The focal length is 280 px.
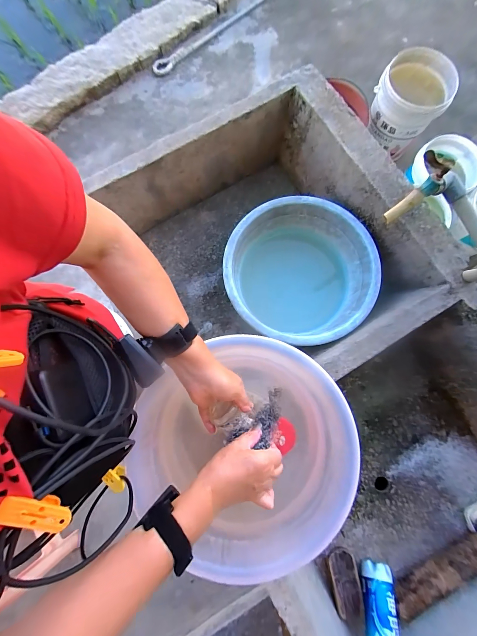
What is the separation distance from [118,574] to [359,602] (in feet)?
2.08

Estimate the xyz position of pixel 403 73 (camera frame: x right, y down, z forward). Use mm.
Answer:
(707, -1048, 1180)

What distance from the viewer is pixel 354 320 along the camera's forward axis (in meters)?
0.60

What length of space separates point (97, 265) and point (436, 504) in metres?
0.89

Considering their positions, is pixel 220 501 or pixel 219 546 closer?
pixel 220 501

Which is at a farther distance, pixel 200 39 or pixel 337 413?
pixel 200 39

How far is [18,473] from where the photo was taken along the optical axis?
0.21m

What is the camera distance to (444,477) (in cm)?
68.0

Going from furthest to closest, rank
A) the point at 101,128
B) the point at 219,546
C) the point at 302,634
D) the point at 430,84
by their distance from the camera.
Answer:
the point at 101,128 > the point at 430,84 > the point at 302,634 > the point at 219,546

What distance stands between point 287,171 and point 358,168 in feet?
0.81

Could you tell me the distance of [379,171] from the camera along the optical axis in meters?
0.61

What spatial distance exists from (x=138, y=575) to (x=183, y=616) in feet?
4.11

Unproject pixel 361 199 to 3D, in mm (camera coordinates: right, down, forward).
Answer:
(290, -278, 647)

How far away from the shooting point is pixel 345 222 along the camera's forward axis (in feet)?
2.14

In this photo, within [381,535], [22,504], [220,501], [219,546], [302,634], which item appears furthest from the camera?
[381,535]

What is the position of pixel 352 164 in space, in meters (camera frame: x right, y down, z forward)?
(0.259, -0.347, 0.622)

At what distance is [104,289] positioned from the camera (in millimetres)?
335

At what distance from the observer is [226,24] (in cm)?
155.1

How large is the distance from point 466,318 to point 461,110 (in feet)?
5.07

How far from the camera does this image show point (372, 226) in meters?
0.65

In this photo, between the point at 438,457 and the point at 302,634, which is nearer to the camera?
the point at 302,634

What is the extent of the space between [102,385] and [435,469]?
80.6cm

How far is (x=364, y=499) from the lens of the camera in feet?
2.20
